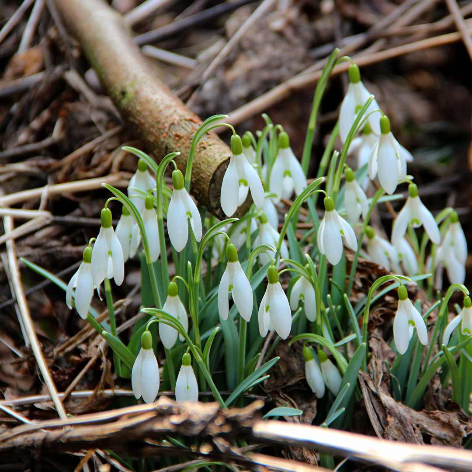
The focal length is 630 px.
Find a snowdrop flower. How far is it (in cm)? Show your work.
Position in the image: (182, 214)
Endpoints: (178, 169), (184, 247)
Apparent size = √((184 - 178)² + (247 - 169)²) = 78 px
True size ≈ 2.8 cm
Distance = focal length × true size / apparent size = 630 × 2.8 / 78 = 22.6 cm
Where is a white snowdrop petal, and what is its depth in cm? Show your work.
Position in the image: (177, 222)
Endpoints: (175, 190), (179, 251)
Apparent size = √((179 - 175)² + (251 - 190)²) = 61 px
True size ≈ 2.2 cm
Distance = focal length × true size / apparent size = 630 × 2.2 / 61 = 22.7 cm
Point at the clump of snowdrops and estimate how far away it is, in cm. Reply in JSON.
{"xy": [299, 287], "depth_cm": 24.7}
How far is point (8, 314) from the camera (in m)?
0.293
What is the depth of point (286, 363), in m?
0.261
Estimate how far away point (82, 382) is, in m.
0.263
